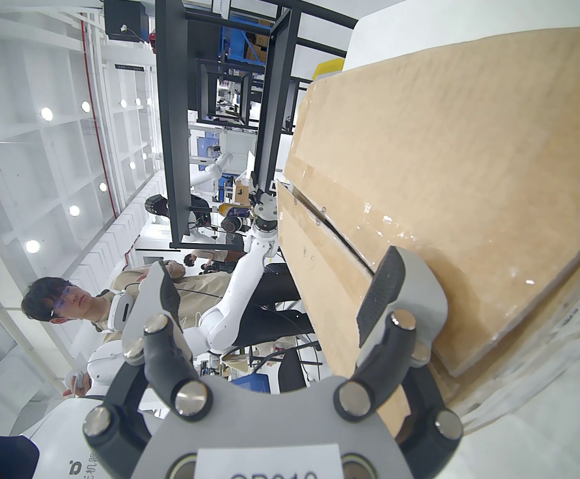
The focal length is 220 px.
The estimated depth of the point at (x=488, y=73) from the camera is 7.8 centimetres.
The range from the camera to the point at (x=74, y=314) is 91.9 centimetres.
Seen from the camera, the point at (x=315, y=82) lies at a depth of 25.5 centimetres.
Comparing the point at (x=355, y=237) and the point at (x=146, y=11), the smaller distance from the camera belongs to the point at (x=355, y=237).
